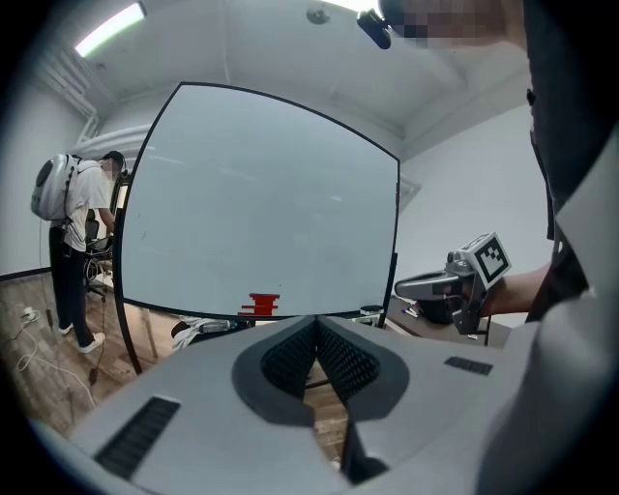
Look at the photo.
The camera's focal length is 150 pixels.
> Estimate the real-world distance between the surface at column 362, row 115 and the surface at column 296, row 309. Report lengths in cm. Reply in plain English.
Around 277 cm, point to point.
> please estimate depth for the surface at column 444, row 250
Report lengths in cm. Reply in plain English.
It's roughly 113 cm from the lens.
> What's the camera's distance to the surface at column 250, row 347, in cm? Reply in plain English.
Close to 6 cm.
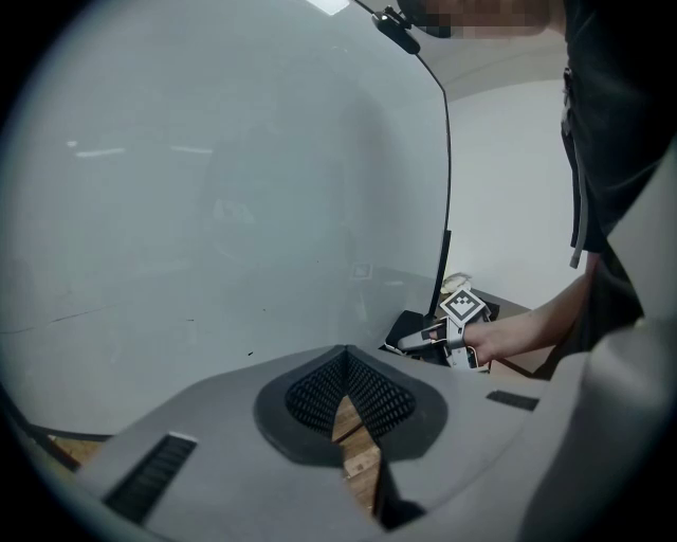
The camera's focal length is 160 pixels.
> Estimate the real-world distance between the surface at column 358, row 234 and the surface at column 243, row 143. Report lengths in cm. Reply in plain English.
Around 19 cm, point to point.
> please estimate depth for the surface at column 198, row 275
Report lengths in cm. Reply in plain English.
It's roughly 12 cm from the lens.
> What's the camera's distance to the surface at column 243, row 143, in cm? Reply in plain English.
Close to 12 cm.
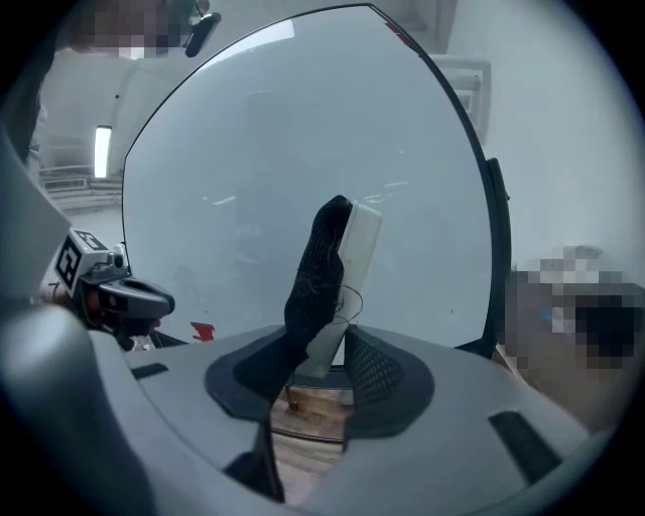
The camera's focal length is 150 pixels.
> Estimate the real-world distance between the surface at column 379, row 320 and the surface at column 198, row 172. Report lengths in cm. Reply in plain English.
Around 46 cm, point to point.
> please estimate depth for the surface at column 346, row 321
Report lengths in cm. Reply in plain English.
It's roughly 10 cm from the lens.
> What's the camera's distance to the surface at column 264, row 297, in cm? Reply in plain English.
Close to 26 cm.
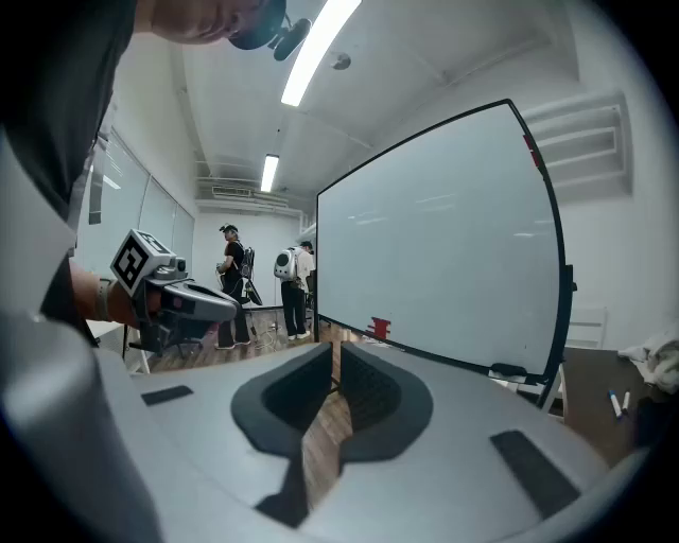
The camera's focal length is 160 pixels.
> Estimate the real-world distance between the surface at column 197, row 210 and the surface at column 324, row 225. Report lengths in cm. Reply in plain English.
Around 475 cm, point to point.
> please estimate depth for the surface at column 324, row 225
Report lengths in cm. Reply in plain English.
It's roughly 109 cm from the lens.
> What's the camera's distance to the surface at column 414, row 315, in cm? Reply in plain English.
Close to 57 cm.
